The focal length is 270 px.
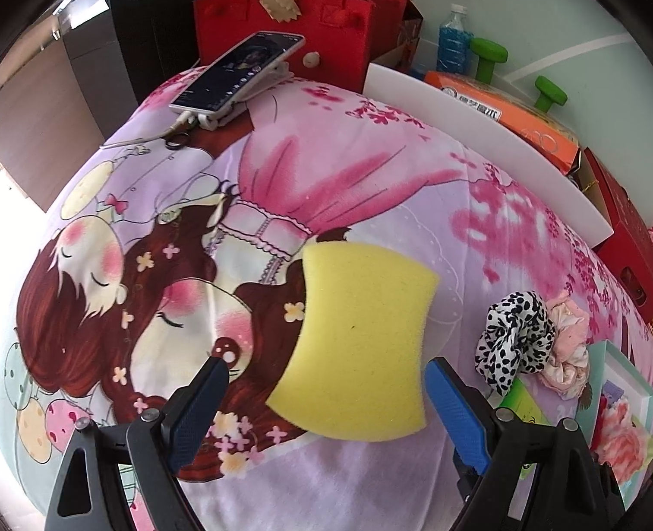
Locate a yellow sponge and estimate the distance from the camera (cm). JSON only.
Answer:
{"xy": [363, 341], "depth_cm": 11.9}

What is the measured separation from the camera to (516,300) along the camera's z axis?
129 mm

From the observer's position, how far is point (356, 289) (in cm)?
12.9

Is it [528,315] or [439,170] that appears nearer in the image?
[528,315]

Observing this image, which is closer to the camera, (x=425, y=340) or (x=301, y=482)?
(x=301, y=482)

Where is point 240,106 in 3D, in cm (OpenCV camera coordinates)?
(-9.0, -17.2, 23.6)

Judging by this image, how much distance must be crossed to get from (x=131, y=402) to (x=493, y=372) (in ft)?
0.71

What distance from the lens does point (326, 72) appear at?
0.957 feet

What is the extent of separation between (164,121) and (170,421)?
0.27 m

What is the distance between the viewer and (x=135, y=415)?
112 millimetres

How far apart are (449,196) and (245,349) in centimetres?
19.8

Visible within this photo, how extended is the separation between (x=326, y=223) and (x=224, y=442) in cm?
15.2

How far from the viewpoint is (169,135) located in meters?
0.20

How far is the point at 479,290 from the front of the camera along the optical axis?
173mm

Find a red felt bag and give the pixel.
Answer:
[292, 24]

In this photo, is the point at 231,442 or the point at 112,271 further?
the point at 112,271

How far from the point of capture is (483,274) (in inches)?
7.07

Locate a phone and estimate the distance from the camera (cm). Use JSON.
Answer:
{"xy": [239, 70], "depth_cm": 21.4}

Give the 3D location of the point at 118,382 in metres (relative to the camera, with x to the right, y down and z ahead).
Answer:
(-0.135, 0.071, 0.119)

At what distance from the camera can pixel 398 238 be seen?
182 mm
